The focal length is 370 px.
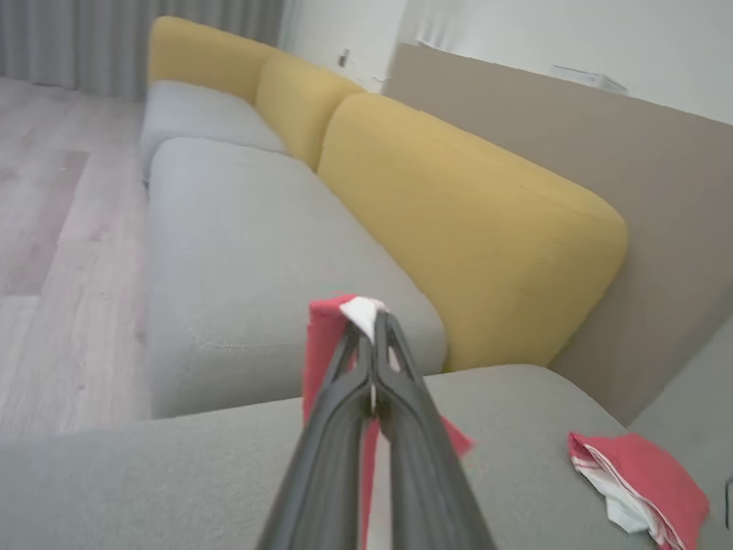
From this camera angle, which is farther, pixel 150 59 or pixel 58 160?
pixel 150 59

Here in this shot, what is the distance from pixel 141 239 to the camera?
53.11 inches

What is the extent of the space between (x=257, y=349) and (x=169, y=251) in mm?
318

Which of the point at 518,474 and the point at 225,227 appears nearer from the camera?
the point at 518,474

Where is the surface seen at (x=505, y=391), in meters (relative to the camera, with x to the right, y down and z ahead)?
(0.231, 0.194, 0.609)

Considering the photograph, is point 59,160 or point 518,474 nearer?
point 518,474

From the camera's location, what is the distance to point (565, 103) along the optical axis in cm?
99.5

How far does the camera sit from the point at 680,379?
0.96 metres

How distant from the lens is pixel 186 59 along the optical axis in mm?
2383

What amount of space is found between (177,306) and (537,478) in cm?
60.2

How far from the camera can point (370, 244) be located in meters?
1.02

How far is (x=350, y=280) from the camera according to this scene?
2.646 feet

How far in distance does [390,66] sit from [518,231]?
4.389 ft

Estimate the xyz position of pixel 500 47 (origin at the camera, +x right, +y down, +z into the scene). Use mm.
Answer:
(520, -883, 1457)

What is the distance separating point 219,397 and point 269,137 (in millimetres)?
1457

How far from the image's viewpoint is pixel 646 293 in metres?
0.81

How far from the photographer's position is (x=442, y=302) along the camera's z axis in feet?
3.01
